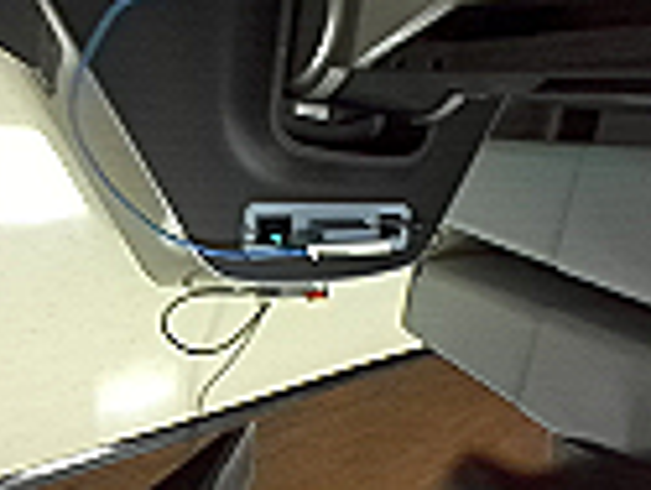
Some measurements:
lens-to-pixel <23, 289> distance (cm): 68.0
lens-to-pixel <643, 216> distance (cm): 73.0
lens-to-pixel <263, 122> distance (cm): 41.7
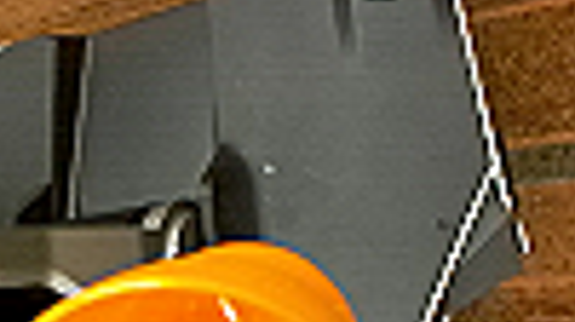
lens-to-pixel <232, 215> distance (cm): 42.7
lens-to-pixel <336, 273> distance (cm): 40.8
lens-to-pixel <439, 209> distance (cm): 39.8
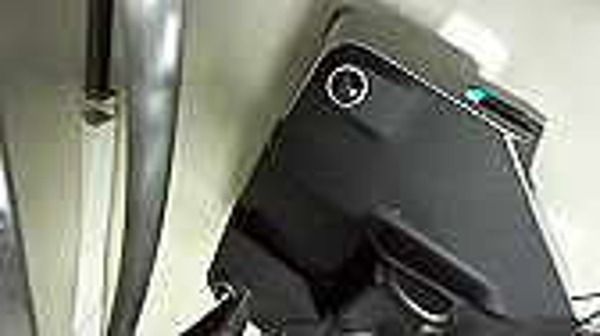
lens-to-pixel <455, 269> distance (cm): 47.1
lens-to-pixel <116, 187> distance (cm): 104.9
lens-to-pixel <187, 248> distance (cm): 115.9
